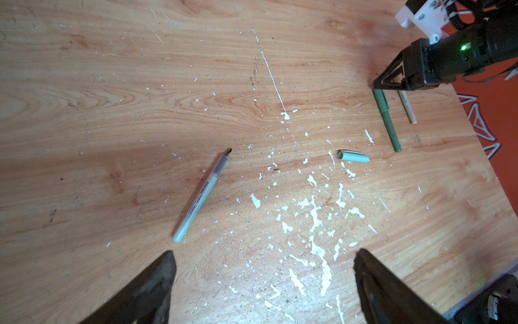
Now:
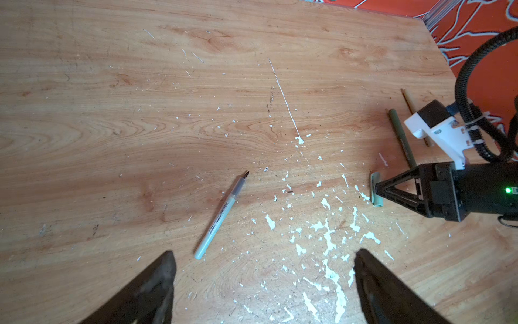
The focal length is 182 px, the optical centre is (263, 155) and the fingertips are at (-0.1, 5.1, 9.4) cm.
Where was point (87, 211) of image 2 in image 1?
[40, 194]
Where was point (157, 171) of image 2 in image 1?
[126, 149]
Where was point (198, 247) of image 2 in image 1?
[176, 230]
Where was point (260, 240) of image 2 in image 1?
[245, 219]
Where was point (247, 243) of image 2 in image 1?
[231, 223]
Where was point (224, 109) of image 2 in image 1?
[202, 81]
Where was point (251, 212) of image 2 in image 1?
[234, 191]
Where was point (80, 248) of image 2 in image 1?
[35, 236]
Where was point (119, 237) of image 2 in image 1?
[83, 222]
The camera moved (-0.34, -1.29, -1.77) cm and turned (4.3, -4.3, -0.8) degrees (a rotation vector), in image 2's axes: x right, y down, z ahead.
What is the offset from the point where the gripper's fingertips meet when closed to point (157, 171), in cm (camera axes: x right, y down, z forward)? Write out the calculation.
In image 1: (126, 149)
Lens distortion: small
Without the rotation = (126, 149) rotated by (-4.3, 4.3, 0.8) degrees = (146, 161)
Parallax in x = 146 - 157 = -11 px
Pixels from centre = 146 - 263 = -117 px
Depth = (focal length * move right - pixels from centre * move ahead) / parallax = (182 * (-0.34) - (-117) * (-1.77)) / (-11) = (-61.88 - 207.09) / (-11) = -268.97 / (-11) = 24.5 cm
Right of the camera: about -14.3 cm
Down from the camera: about 2.0 cm
From the fingertips = (right, down, depth) - fingertips = (-14.3, 2.0, 24.5) - (-0.1, 5.1, 9.4) = (-14.2, -3.1, 15.1) cm
If I closed now, would that point be between the fingertips? no
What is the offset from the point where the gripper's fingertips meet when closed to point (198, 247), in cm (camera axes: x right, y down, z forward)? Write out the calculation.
In image 1: (176, 230)
Lens distortion: small
Without the rotation = (176, 230) rotated by (-4.3, 4.3, 0.8) degrees = (189, 243)
Parallax in x = 189 - 198 = -9 px, too small to triangulate
Depth: about 22.9 cm
Right of the camera: about -8.2 cm
Down from the camera: about 10.9 cm
From the fingertips = (right, down, depth) - fingertips = (-8.2, 10.9, 22.9) - (-0.1, 5.1, 9.4) = (-8.1, 5.8, 13.5) cm
If I closed now, would that point be between the fingertips? no
